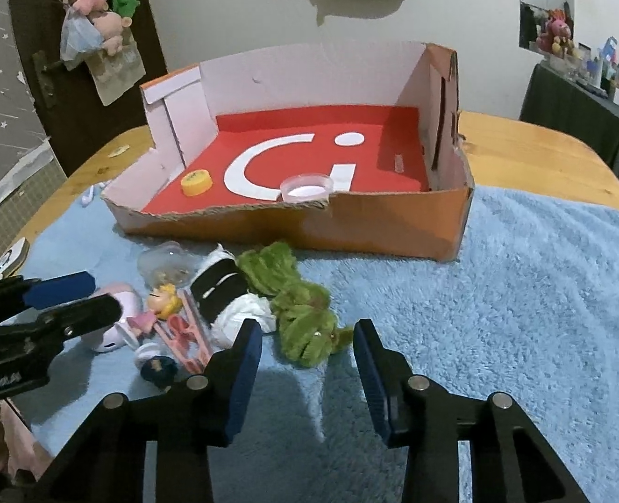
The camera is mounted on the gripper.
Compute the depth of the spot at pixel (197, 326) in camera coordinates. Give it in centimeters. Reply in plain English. Depth: 14.7 cm.
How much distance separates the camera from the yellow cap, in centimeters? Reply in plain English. It's 25.0 cm away.
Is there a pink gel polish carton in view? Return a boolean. false
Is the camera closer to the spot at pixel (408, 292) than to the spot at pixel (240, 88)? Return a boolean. true
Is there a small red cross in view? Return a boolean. false
